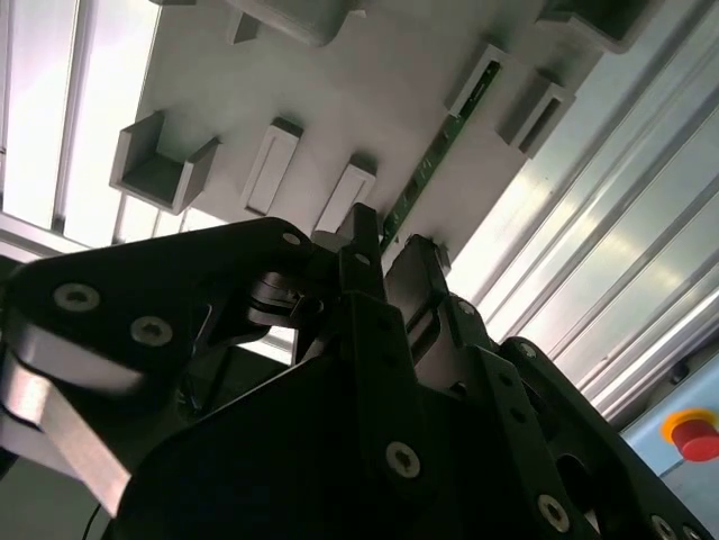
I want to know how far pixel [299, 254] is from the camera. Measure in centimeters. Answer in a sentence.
Pixel [299, 254] sits 11.4 cm from the camera.
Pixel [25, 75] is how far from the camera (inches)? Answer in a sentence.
The distance between the lens and pixel [25, 75] is 9.7 in.
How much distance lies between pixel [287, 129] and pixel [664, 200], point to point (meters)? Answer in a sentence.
The real-world distance between pixel [287, 129] and pixel [664, 200] is approximately 0.229 m.
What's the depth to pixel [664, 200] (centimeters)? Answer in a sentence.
Seen from the camera, pixel [664, 200] lies at a depth of 26.8 cm.
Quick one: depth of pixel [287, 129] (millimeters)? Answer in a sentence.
Pixel [287, 129] lies at roughly 239 mm from the camera.
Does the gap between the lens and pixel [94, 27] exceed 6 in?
yes
